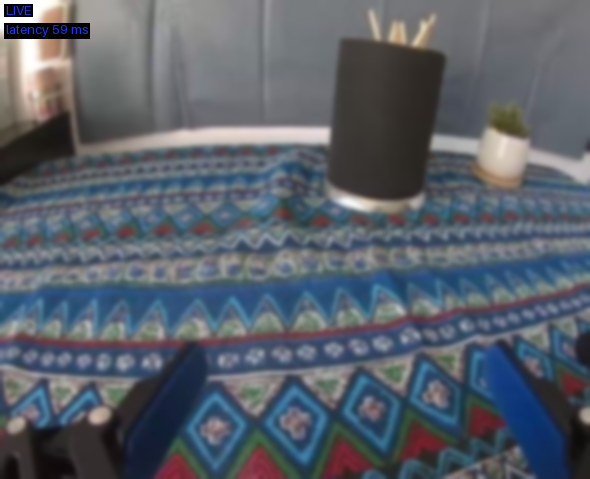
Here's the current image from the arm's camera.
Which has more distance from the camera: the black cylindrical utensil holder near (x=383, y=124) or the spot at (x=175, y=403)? the black cylindrical utensil holder near (x=383, y=124)
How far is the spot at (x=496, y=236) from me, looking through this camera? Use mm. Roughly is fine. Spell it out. two hundred eighty-eight millimetres
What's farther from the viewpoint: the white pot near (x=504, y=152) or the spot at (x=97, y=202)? the white pot near (x=504, y=152)
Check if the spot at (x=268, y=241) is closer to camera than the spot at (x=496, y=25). yes
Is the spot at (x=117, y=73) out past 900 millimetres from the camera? no
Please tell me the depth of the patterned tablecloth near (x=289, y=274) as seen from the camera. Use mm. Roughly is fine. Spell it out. two hundred thirty-nine millimetres
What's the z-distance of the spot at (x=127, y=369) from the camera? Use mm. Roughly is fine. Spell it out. one hundred sixty-one millimetres
